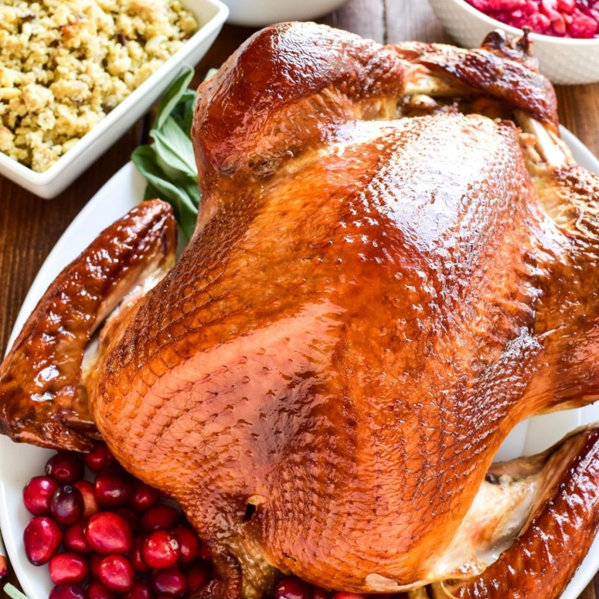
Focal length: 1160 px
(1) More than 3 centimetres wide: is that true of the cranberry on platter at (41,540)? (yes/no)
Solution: No
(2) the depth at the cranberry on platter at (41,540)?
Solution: 46.5 centimetres
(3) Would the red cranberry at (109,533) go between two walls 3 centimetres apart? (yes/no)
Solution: Yes
